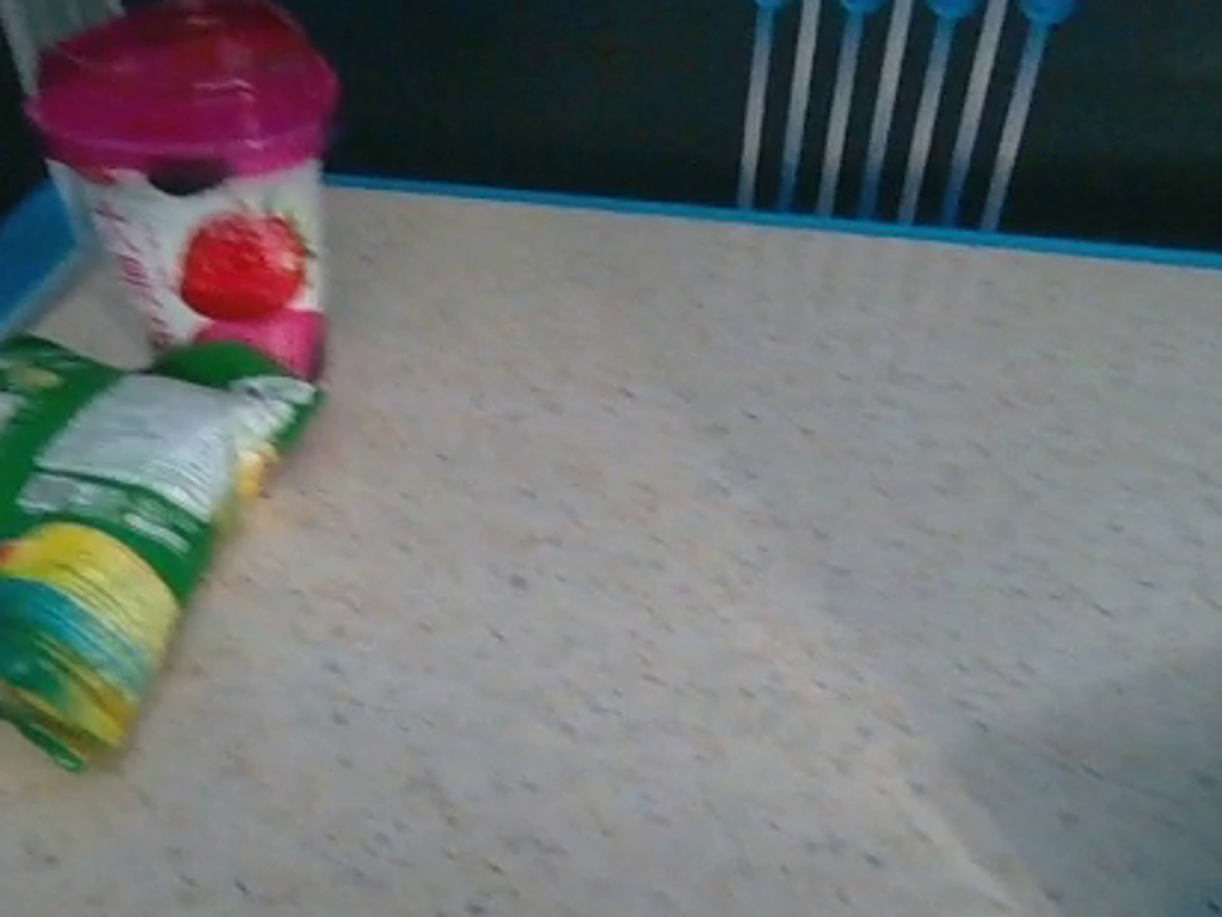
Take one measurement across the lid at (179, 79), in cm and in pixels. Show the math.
Actual size ~ 9.0 cm
Endpoints: (32, 100), (322, 59)
Size in the image = sqrt((322 - 32)**2 + (100 - 59)**2) = 293 px
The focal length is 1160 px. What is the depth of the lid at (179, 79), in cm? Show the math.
Distance = focal length * actual size / size in the image = 1160 * 9.0 / 293 = 35.6 cm
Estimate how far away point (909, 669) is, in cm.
31.9
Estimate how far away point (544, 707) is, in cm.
31.1
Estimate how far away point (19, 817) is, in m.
0.287
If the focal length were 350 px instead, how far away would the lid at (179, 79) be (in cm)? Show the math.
Distance = focal length * actual size / size in the image = 350 * 9.0 / 293 = 10.8 cm
